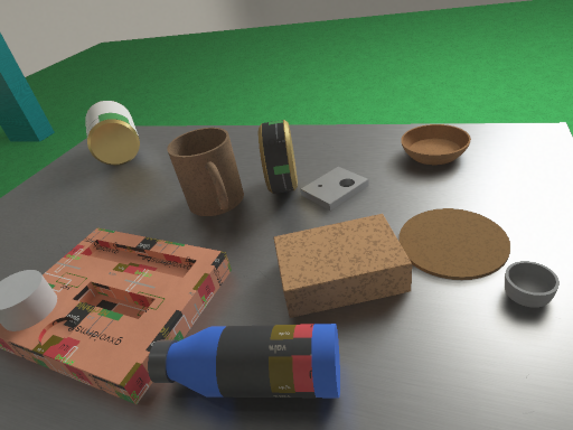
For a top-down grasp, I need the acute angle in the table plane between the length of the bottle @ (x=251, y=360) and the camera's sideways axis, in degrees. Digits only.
5
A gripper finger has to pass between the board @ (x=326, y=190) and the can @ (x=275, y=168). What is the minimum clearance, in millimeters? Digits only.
4
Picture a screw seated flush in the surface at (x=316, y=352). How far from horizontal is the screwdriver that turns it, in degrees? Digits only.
68
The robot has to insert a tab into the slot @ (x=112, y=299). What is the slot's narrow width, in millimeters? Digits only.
23
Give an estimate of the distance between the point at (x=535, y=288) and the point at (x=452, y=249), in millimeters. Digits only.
73
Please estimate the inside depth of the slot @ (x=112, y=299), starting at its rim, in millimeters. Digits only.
17
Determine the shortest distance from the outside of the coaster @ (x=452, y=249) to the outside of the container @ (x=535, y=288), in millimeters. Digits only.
11
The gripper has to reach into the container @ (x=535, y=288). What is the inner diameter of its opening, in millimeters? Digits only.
33
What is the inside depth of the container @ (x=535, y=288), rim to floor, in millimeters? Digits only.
12
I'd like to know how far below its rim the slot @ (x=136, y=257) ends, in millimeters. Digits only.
9
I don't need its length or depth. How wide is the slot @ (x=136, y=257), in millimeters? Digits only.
24
